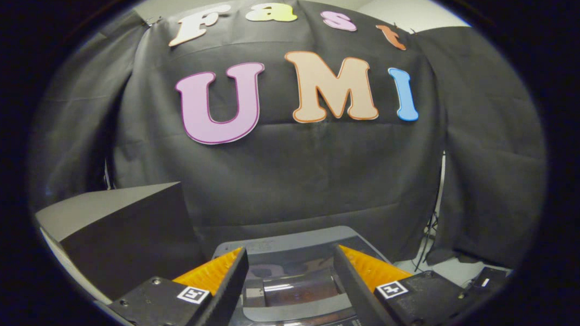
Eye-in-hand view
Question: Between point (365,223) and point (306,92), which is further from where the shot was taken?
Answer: Point (365,223).

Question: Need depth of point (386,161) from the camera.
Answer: 61.5 cm.

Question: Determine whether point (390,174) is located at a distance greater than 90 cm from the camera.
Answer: No.

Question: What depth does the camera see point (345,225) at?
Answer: 60.6 cm.

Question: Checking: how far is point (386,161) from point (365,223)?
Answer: 29.2 cm.

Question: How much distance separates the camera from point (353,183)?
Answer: 60.0 cm.

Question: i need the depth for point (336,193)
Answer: 59.3 cm.

